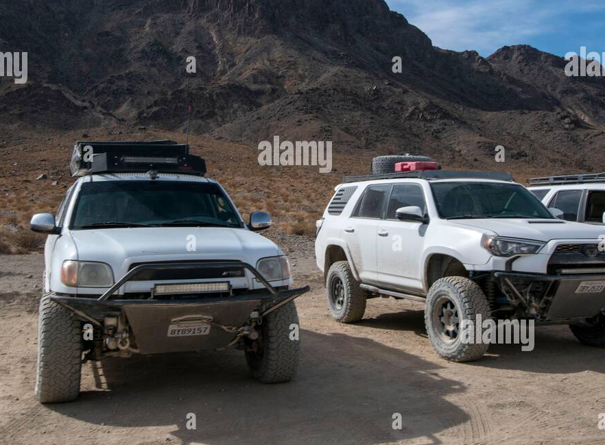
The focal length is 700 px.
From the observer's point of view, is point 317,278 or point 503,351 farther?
point 317,278

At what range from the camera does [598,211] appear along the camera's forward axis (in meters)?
9.73

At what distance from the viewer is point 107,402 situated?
19.4ft

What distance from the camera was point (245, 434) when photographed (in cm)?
515

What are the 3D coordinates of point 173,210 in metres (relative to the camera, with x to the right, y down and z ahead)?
(-1.31, -0.13, 7.08)

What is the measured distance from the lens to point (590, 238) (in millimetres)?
7100

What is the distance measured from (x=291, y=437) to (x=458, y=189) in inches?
167

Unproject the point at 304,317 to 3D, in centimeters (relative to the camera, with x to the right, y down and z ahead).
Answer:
(3, 139, 1038)

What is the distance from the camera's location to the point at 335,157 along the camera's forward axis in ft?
212

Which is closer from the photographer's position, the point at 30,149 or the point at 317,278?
the point at 317,278

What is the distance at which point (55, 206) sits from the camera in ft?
93.6

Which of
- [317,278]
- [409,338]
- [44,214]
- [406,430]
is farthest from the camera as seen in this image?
[317,278]

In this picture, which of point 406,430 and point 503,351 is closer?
point 406,430

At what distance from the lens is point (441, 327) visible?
24.7 feet

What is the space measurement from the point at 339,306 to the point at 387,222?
1685mm

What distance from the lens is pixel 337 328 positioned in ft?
31.2

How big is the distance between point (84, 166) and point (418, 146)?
69285 mm

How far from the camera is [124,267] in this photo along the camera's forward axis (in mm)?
5479

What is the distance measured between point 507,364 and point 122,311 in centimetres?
398

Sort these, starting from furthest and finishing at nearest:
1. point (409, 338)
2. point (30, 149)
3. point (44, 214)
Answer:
point (30, 149) → point (409, 338) → point (44, 214)

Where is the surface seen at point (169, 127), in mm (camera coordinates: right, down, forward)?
(-14779, -10544, 77215)

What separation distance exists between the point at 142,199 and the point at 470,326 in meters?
3.51

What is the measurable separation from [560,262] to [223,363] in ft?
11.7
